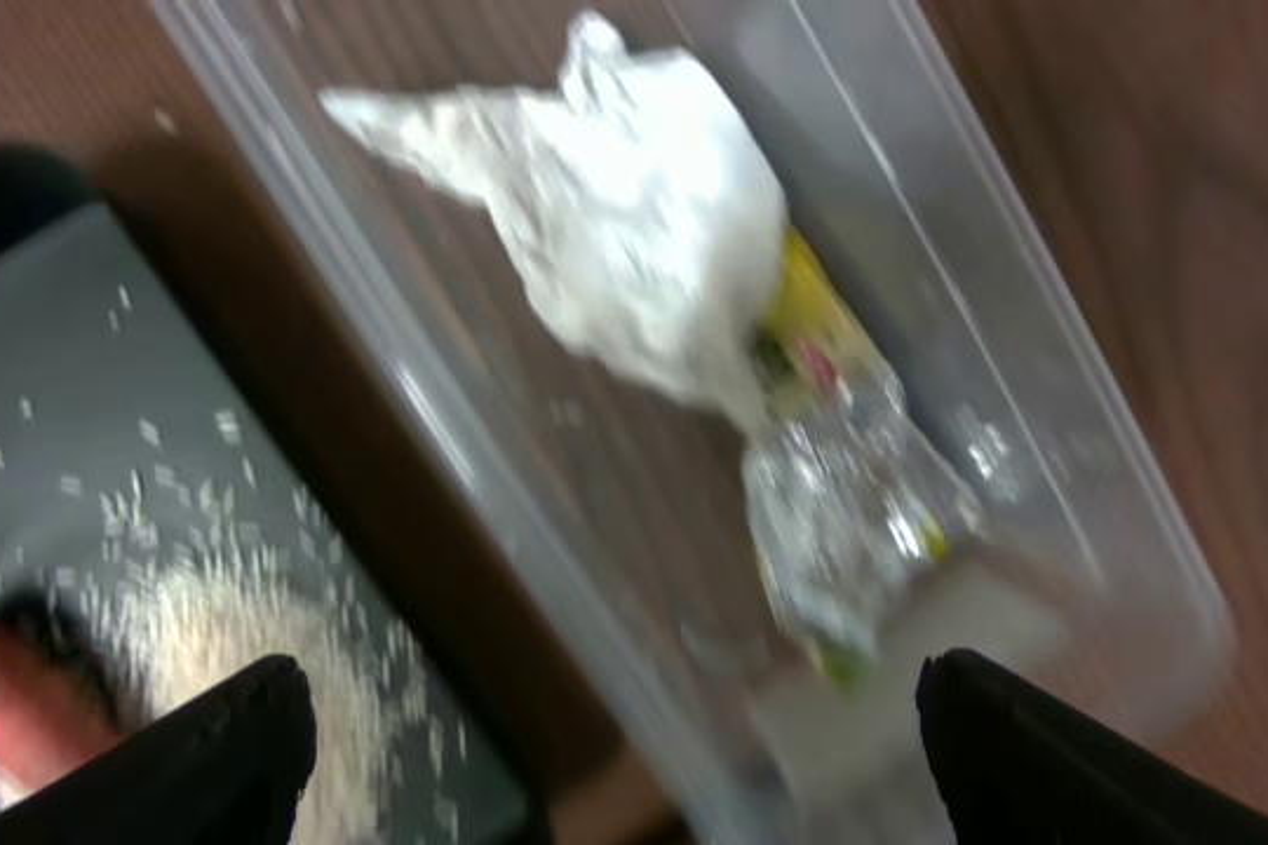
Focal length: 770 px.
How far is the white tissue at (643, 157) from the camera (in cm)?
23.7
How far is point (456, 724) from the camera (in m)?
0.263
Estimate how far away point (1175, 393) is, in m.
0.284
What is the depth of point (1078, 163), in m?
0.272
